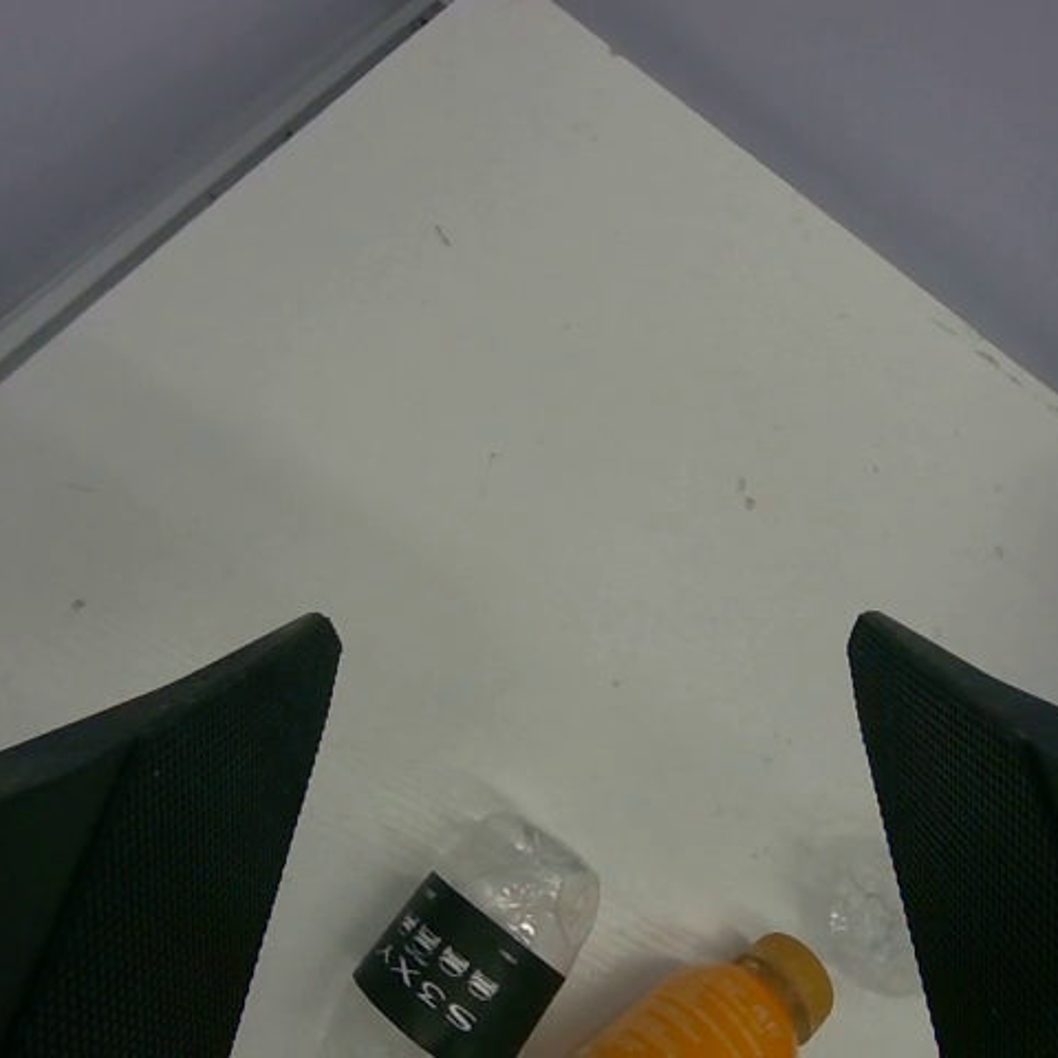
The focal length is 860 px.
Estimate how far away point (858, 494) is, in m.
0.506
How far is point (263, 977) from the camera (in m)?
0.305
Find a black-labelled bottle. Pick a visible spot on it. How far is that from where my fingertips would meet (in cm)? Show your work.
Where the fingertips would meet: at (581, 678), depth ≈ 14.8 cm
Black-labelled bottle: at (472, 951), depth ≈ 28.0 cm
Forward = object depth − fingertip depth = 28.0 − 14.8 = 13.2 cm
Right of the fingertips ≈ -4.3 cm
Down from the fingertips ≈ 11.2 cm
Total distance = √(forward² + right² + down²) = √(13.2² + (-4.3)² + 11.2²) = 17.8 cm
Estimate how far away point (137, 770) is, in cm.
9.1
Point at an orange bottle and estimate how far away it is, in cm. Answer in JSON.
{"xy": [715, 1012], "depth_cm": 31.5}
